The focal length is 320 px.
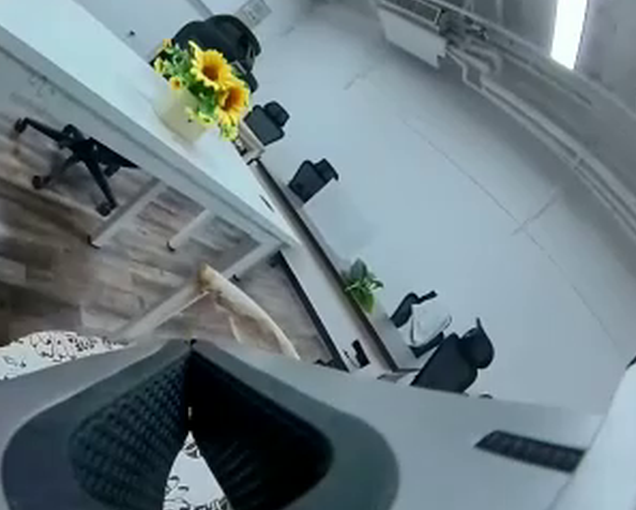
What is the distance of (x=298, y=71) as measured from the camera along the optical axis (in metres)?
4.258

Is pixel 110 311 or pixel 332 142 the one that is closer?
pixel 110 311

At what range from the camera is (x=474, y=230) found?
127.30 inches

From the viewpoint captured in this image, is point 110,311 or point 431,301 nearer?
point 110,311

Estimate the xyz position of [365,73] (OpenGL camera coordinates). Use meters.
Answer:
(0.736, 2.256, -3.954)

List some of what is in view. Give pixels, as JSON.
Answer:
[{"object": "white table", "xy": [116, 88]}]

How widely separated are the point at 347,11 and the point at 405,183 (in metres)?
2.965

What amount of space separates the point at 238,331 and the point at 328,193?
1.376 meters

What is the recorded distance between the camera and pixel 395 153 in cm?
361.6

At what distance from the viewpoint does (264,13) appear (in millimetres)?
4129

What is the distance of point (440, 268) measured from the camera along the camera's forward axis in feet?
10.643

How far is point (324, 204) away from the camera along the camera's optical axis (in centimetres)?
187.6

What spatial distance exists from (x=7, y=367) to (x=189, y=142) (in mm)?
508

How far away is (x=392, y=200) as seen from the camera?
138.07 inches

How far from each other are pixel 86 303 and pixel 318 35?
490.6 cm

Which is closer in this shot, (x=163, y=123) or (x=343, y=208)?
(x=163, y=123)

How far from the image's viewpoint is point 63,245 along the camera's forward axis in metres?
1.004

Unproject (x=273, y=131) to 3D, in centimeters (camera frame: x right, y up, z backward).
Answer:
(-45.3, 138.9, -354.2)
